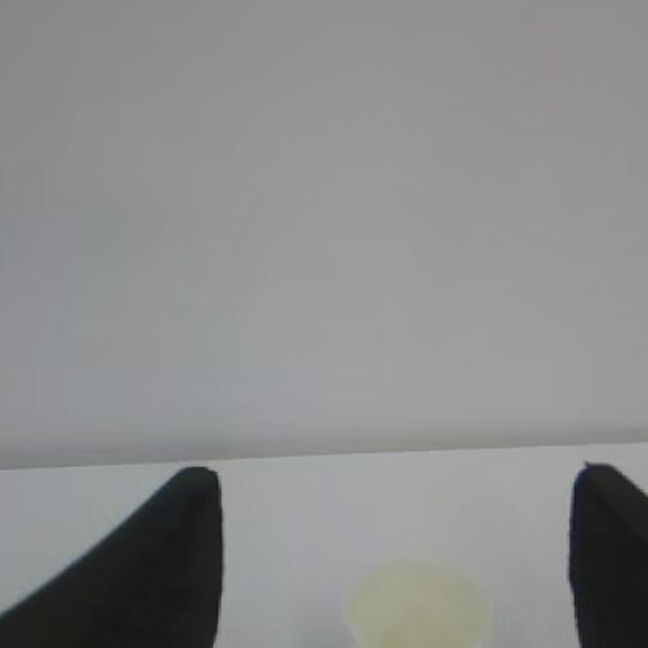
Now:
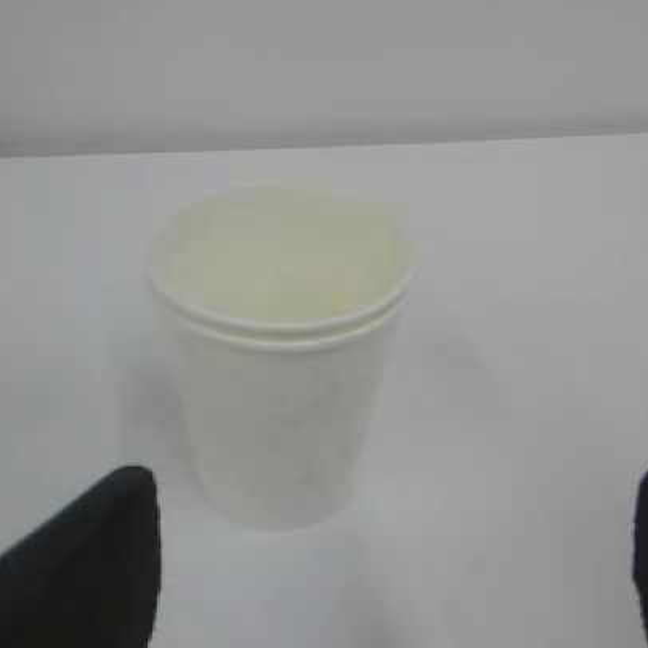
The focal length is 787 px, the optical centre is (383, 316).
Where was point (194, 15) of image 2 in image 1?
[343, 373]
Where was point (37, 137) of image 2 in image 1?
[230, 442]
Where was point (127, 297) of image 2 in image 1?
[294, 586]
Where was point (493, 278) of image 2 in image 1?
[537, 581]
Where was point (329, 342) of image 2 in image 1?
out of view
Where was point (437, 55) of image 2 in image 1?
[504, 393]
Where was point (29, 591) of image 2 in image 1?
on the gripper
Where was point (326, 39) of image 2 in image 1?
[428, 384]
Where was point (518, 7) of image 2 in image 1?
[563, 365]
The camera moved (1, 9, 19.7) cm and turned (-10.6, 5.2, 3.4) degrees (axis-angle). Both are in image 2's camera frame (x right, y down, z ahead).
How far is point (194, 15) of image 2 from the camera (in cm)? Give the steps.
Match in image 1: (343, 373)
Lens distortion: small
With the camera's turn undone = (343, 373) rotated by (10.6, -5.2, -3.4) degrees = (270, 231)
Disparity in y = 231 − 15 = 216 px
Pixels from centre = 231 − 316 = -85 px
Depth = (focal length × move down − pixels from centre × move ahead) ÷ disparity = (787 × 9 − (-85) × 19.7) ÷ 216 = (7083 − (-1674.5)) ÷ 216 = 8757.5 ÷ 216 = 40.5 cm
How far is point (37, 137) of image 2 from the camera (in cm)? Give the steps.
Match in image 1: (230, 442)
Lens distortion: small
With the camera's turn undone = (230, 442) rotated by (10.6, -5.2, -3.4) degrees = (160, 307)
Disparity in y = 307 − 137 = 170 px
Pixels from centre = 307 − 316 = -9 px
Depth = (focal length × move down − pixels from centre × move ahead) ÷ disparity = (787 × 9 − (-9) × 19.7) ÷ 170 = (7083 − (-177.3)) ÷ 170 = 7260.3 ÷ 170 = 42.7 cm
